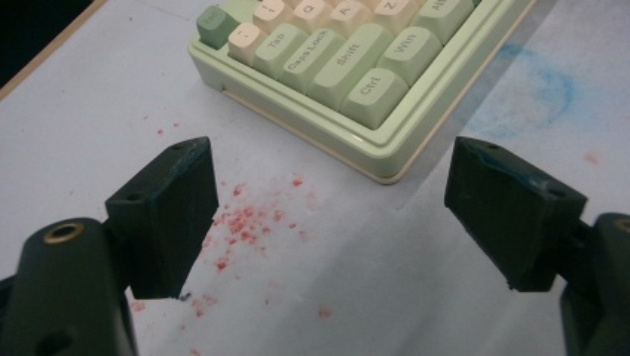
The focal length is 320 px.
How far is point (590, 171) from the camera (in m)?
0.110
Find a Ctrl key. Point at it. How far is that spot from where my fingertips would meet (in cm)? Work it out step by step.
Where the fingertips would meet: pixel (329, 164), depth ~ 10.8 cm
Ctrl key: pixel (375, 97), depth ~ 12.0 cm
Ahead = object depth - fingertip depth = 12.0 - 10.8 = 1.2 cm
Right of the fingertips ~ 1.8 cm
Down from the fingertips ~ -2.6 cm
Distance = sqrt(ahead**2 + right**2 + down**2) = sqrt(1.2**2 + 1.8**2 + (-2.6)**2) = 3.4 cm
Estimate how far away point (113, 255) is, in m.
0.066
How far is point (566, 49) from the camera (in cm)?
13.3
